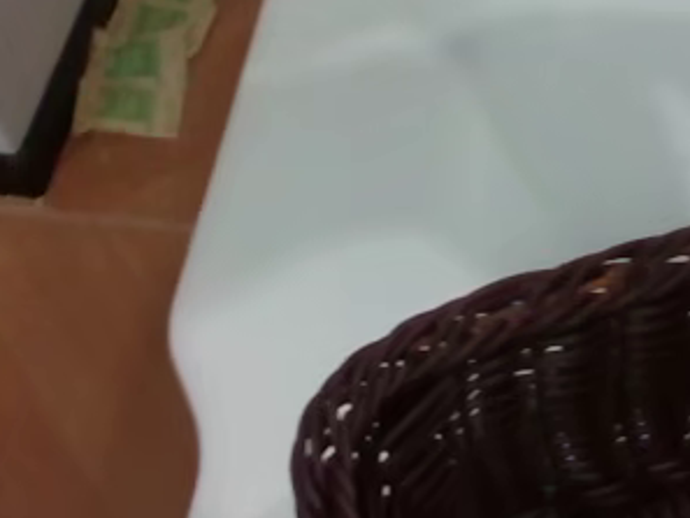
viewer distance to the brown basket at [628, 407] (cm)	39.5
the point at [38, 444] to the point at [259, 298] depth separation (cm)	83.2
the point at [12, 328] camera range (cm)	139.0
farther from camera (the point at [475, 498] vs the point at [252, 247])	point at [252, 247]
